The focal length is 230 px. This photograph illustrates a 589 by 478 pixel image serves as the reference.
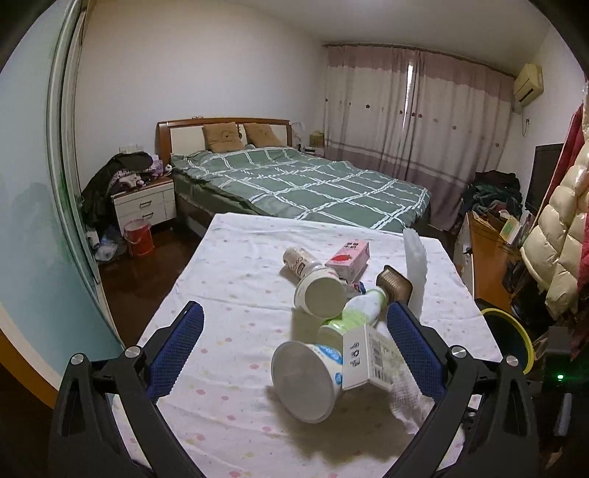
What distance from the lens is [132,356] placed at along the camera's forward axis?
0.197 ft

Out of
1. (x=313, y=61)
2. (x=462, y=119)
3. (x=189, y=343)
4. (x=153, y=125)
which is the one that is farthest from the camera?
(x=313, y=61)

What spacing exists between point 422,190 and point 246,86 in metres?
2.345

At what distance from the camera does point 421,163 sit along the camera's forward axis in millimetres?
2586

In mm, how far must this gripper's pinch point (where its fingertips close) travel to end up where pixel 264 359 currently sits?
182

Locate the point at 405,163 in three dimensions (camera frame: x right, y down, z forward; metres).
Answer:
(1.567, -1.097, 2.727)

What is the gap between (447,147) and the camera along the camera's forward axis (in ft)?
7.426

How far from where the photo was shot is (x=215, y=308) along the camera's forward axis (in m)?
0.332

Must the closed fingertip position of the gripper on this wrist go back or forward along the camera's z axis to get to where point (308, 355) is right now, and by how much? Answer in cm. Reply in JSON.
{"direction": "forward", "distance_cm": 7.0}

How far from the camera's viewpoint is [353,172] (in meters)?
2.149

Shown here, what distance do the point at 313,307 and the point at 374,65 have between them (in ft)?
11.917

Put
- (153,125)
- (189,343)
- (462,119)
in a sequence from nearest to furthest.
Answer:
(189,343)
(153,125)
(462,119)

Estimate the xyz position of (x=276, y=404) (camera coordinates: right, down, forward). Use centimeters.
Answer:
(-1.8, 18.5, 21.1)

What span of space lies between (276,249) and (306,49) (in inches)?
143.96

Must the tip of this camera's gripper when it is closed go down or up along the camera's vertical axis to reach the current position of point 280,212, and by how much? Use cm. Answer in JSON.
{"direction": "up", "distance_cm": 19.0}

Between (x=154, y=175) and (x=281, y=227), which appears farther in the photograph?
(x=154, y=175)

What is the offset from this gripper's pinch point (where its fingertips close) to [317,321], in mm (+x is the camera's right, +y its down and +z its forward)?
(38, 86, 200)

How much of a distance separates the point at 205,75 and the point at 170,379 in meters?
2.713

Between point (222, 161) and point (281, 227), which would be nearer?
point (281, 227)

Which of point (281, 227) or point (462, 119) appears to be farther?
point (462, 119)

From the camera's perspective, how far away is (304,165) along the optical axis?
2.205 metres

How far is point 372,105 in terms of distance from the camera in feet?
8.889

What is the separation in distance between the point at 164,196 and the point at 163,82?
1194 millimetres

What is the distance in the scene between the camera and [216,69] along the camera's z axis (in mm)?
1874

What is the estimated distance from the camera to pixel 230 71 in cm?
200.8

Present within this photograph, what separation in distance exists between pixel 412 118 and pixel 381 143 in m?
0.615

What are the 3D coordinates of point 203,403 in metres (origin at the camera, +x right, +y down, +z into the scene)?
(-0.102, 0.185, 0.197)
